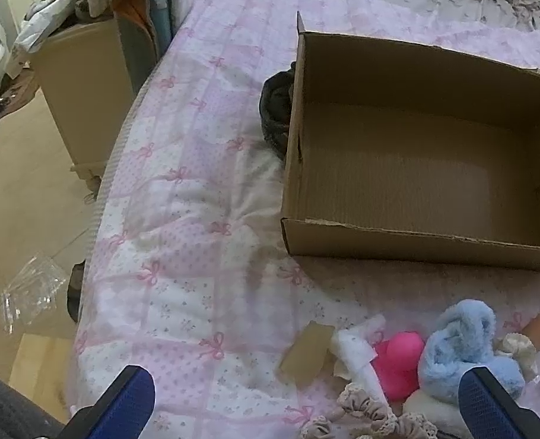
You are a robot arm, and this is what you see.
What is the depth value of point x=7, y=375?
approx. 73.1 centimeters

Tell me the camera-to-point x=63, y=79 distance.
approx. 80.0 centimeters

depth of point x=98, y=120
approx. 89.7 centimeters

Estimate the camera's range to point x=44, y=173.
approx. 127.1 centimeters

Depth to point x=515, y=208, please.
approx. 32.7 centimeters

